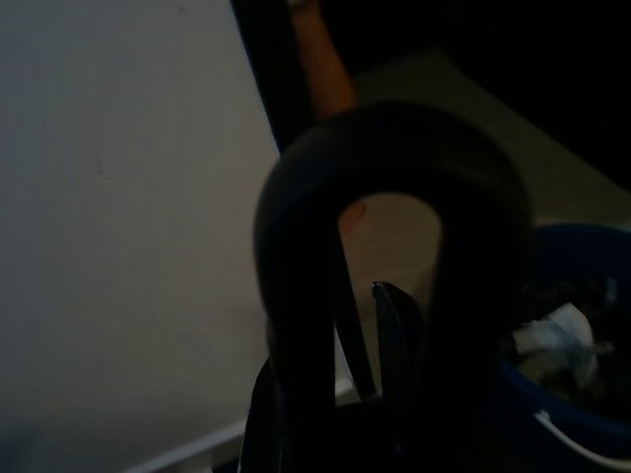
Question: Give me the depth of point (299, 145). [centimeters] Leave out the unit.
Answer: 5.1

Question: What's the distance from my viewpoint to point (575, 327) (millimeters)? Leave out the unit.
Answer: 578

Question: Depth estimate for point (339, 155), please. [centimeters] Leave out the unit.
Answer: 4.3

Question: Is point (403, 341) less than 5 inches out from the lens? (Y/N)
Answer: Y

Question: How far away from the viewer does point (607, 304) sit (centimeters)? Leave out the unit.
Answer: 61.8

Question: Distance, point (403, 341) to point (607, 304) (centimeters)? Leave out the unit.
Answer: 69.2

